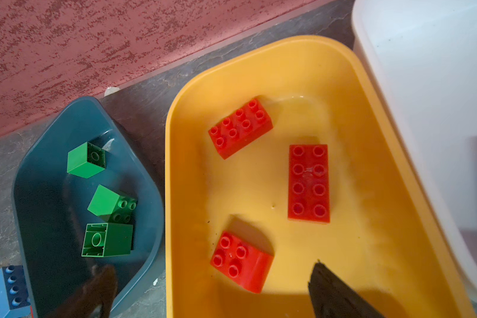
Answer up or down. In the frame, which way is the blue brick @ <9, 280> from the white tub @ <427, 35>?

down

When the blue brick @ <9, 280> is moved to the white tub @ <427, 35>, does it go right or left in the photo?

right

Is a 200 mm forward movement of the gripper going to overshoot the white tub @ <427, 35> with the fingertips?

yep

